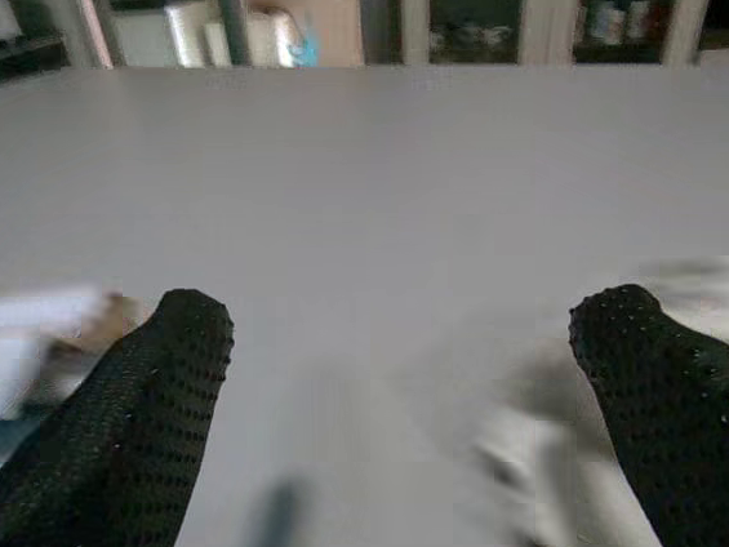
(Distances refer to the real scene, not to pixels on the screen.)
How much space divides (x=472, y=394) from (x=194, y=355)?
123 millimetres

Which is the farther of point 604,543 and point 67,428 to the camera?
point 604,543

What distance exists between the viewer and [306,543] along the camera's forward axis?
143 mm

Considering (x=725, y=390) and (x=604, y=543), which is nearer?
(x=725, y=390)

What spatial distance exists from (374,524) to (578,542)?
5.4cm

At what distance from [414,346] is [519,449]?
0.193 feet

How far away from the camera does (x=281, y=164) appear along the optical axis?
0.40 metres

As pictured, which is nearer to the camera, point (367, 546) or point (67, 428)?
point (67, 428)

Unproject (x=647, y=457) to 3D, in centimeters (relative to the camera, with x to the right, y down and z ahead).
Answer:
(4.4, 2.9, 8.2)

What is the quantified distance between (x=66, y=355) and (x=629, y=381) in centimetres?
18.8

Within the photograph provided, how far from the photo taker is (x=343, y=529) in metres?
0.14

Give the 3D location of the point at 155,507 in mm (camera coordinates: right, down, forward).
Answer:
(-28, 31, 70)

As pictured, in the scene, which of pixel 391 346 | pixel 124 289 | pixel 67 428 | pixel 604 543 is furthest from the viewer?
pixel 124 289

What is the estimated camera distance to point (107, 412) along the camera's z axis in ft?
0.21

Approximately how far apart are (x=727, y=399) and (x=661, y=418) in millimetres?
13

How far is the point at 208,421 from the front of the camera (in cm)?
9.0

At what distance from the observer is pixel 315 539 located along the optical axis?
0.14 m

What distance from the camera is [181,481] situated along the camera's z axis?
7.8 centimetres

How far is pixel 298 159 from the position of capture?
405mm

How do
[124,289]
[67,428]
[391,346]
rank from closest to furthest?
[67,428] → [391,346] → [124,289]

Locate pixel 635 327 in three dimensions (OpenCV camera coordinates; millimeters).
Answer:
(45, 9, 86)

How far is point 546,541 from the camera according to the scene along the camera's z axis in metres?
0.14
